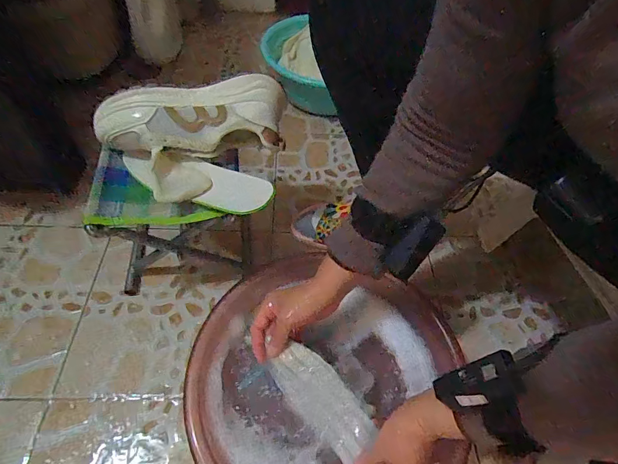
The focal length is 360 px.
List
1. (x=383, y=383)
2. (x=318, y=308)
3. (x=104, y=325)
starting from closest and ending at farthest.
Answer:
1. (x=318, y=308)
2. (x=383, y=383)
3. (x=104, y=325)

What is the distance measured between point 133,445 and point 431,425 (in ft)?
1.278

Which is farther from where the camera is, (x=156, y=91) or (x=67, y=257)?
(x=67, y=257)

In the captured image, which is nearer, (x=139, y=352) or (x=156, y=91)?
(x=156, y=91)

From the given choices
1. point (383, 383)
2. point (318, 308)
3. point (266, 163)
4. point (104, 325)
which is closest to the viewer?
point (318, 308)

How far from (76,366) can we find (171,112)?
0.395 m

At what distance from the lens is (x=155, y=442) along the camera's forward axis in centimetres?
49.4

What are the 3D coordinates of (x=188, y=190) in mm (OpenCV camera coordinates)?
(-156, -54, 471)

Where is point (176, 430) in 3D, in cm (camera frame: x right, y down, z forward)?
(-18.3, 27.4, 50.1)

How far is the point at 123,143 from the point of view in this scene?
0.500 metres

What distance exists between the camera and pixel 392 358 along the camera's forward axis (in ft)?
1.758

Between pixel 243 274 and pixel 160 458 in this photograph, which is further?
pixel 243 274

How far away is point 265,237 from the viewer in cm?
67.5

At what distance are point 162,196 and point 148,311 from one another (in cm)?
23.4

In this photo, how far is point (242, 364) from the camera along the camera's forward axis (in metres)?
0.510

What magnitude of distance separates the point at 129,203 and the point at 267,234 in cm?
25.8

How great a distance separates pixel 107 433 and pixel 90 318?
0.577 ft

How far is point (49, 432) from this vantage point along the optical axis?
485 mm

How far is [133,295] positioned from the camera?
603 mm

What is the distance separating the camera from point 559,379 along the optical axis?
12.40 inches

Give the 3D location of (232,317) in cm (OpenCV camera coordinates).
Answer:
(-10.6, 11.9, 50.7)

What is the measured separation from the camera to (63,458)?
1.556 ft

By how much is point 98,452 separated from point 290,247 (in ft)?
1.323
